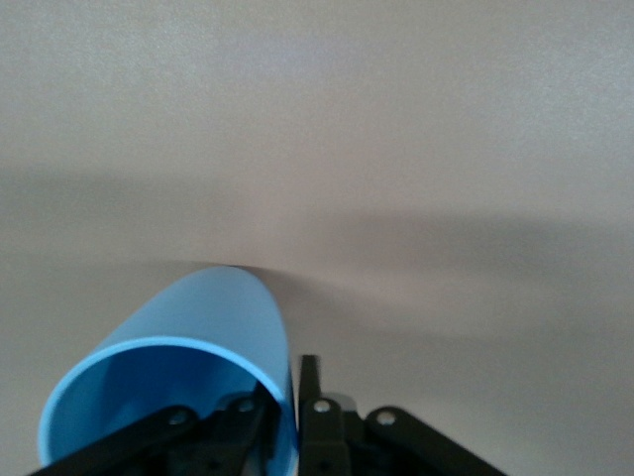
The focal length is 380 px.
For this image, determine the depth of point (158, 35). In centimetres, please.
Around 18.6 centimetres.
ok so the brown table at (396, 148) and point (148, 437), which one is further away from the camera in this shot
The brown table at (396, 148).
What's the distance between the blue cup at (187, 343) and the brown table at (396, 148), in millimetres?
Around 136 millimetres.
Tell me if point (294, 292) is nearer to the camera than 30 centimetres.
Yep.
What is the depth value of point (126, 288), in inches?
Around 8.8 inches.
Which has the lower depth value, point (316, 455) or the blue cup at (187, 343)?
Point (316, 455).
